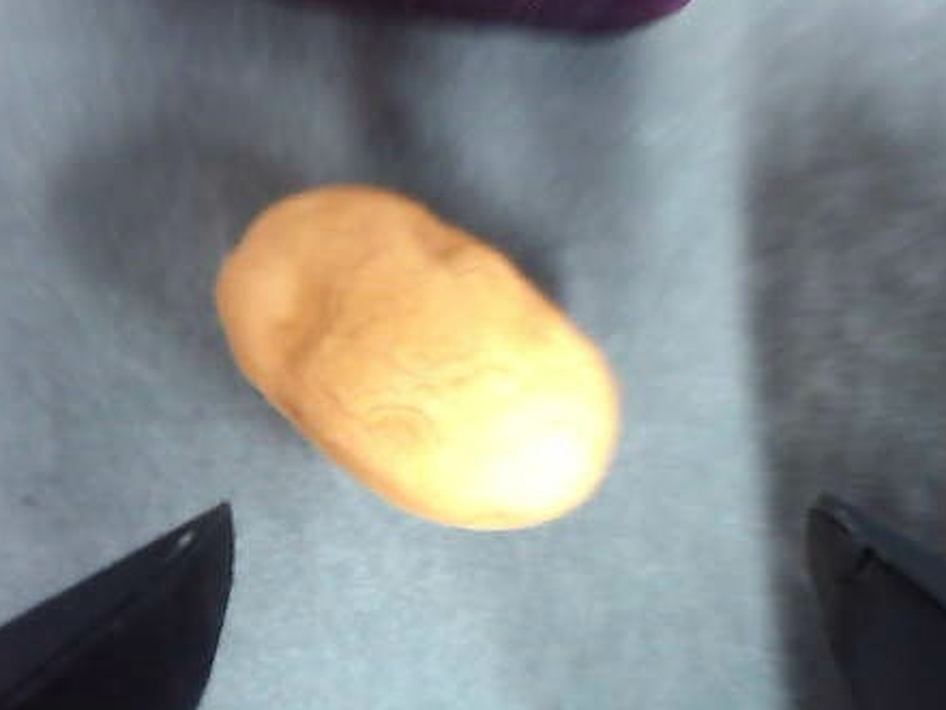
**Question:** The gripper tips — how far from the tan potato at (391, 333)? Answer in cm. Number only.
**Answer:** 8.1

